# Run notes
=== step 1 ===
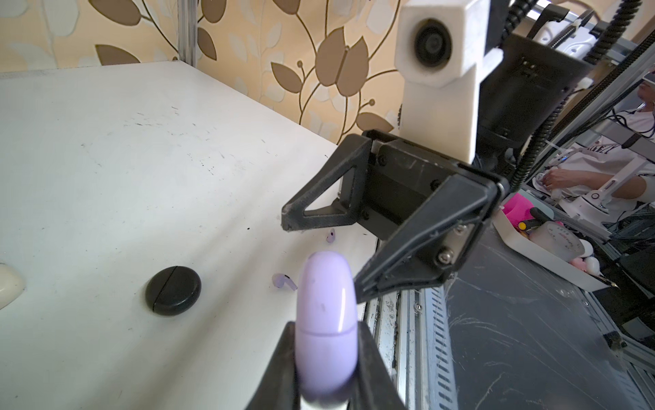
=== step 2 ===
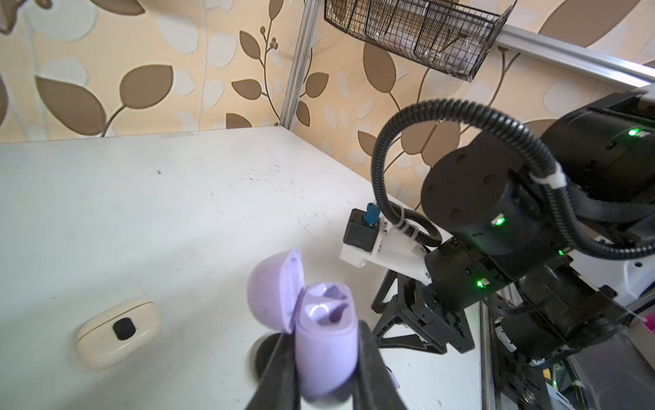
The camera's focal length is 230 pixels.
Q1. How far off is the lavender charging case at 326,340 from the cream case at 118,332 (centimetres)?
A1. Best guess: 22.5 cm.

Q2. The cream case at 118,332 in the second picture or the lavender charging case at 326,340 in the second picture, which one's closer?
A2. It's the lavender charging case.

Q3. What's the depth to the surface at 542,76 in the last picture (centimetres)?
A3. Roughly 49.0 cm from the viewpoint.

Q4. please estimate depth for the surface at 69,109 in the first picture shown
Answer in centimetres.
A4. About 38.8 cm.

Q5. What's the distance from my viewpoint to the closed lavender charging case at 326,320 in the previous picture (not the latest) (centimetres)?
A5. About 6.8 cm.

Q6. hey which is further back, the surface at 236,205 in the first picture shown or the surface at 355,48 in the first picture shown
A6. The surface at 355,48 in the first picture shown sits farther back.

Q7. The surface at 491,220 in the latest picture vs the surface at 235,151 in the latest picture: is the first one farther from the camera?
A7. No

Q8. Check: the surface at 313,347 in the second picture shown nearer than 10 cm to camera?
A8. Yes

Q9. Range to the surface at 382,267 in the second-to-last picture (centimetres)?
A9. Around 10.0 cm.

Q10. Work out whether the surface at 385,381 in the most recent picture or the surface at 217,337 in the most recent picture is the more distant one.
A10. That would be the surface at 217,337 in the most recent picture.

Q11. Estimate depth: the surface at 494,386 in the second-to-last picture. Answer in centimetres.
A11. About 30.7 cm.

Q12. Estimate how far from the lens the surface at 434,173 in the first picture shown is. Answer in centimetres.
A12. Roughly 13.5 cm.

